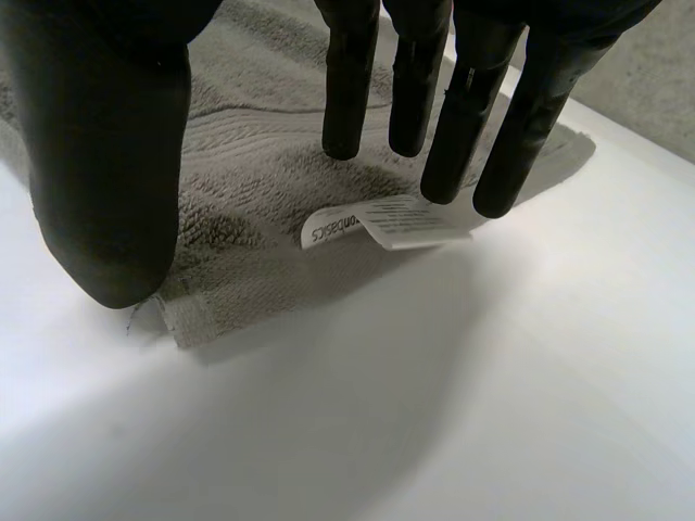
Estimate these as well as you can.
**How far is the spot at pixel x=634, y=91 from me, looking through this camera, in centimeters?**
roughly 54.7 cm

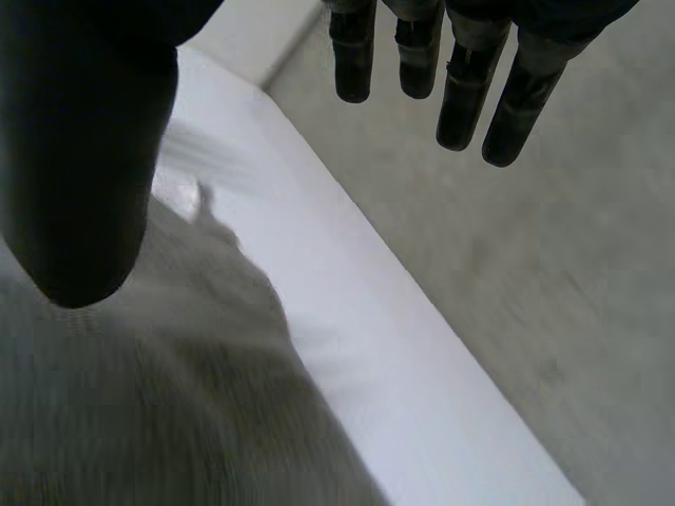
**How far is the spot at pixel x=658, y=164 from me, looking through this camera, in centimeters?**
roughly 50.1 cm

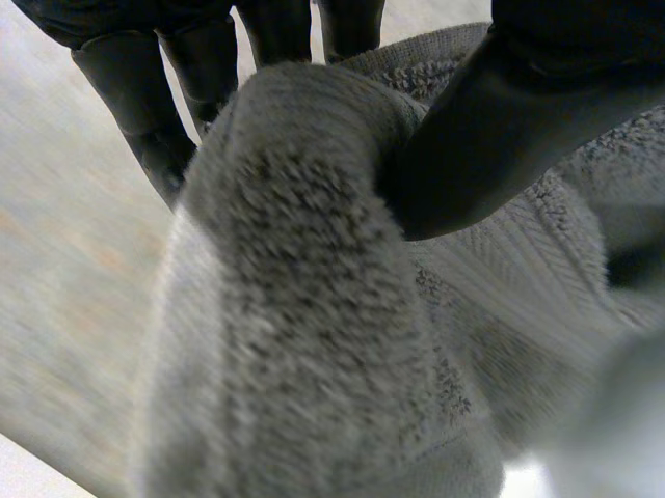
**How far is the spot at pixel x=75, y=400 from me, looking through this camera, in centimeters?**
roughly 57.4 cm

